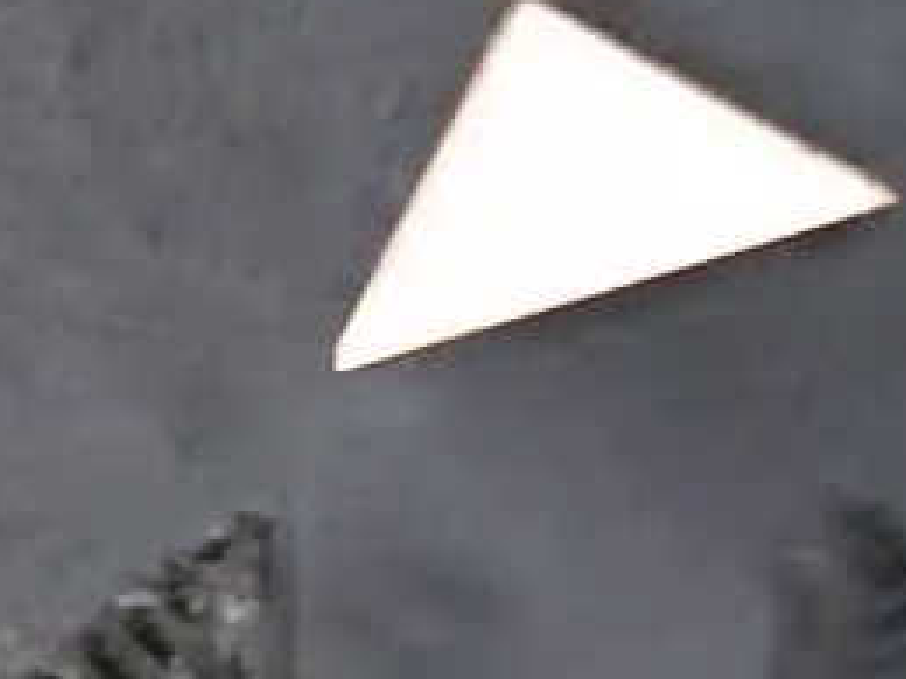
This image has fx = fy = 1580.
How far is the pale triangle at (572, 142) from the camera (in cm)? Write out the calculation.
Real span ≈ 2.7 cm
Endpoints: (530, 1), (617, 290)
Span in pixels = √((617 - 530)² + (290 - 1)²) = 302 px
Distance from the camera = focal length · real span / span in pixels = 1580 · 2.7 / 302 = 14.1 cm
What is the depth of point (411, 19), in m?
0.135
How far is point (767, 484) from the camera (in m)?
0.154
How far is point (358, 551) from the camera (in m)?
0.155
